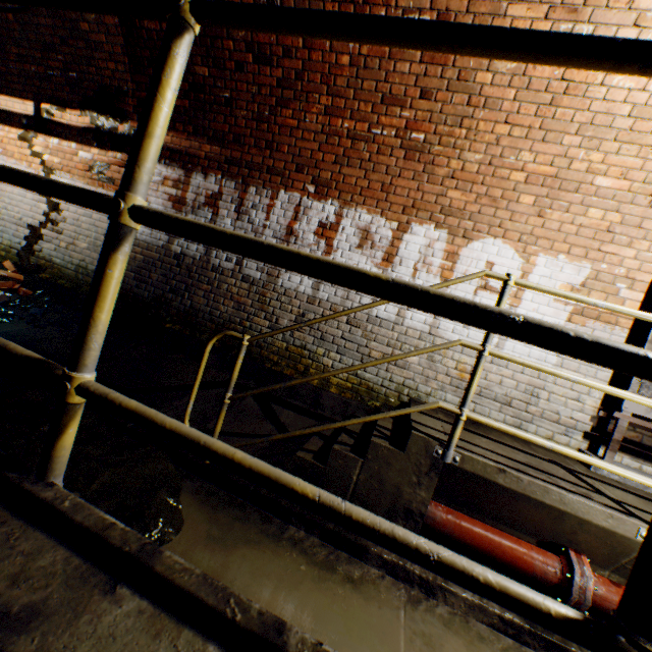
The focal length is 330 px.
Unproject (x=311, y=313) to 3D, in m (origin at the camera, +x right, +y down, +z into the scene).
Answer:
(-0.18, -0.16, 4.01)

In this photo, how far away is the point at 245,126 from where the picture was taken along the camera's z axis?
13.4 ft

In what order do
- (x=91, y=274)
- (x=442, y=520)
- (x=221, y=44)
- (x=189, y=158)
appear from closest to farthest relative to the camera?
(x=442, y=520), (x=221, y=44), (x=189, y=158), (x=91, y=274)

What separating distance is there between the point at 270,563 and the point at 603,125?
4423 millimetres

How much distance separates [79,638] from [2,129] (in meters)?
7.78

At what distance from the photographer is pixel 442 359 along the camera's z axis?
143 inches

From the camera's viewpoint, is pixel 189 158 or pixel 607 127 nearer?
pixel 607 127

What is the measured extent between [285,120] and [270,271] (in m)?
1.79

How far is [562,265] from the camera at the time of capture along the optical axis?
3320 millimetres

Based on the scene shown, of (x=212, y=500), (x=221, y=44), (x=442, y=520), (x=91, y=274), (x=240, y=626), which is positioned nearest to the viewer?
(x=240, y=626)

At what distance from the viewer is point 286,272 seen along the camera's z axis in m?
4.09

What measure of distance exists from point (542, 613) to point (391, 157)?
390 cm

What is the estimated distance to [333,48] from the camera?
3.35 meters

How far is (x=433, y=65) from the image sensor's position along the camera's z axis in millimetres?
3127

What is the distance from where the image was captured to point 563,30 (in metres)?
2.65

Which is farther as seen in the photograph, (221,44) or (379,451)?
(221,44)

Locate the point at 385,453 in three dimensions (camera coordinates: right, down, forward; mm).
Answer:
(434, 931, 2373)

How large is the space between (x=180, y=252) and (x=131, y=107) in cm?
213

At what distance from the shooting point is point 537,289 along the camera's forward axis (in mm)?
2158

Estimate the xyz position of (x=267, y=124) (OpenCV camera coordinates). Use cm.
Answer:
(-72, -246, 398)

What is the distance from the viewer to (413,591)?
221 centimetres

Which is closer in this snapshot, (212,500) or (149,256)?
(212,500)

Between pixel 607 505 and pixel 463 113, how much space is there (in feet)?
11.5
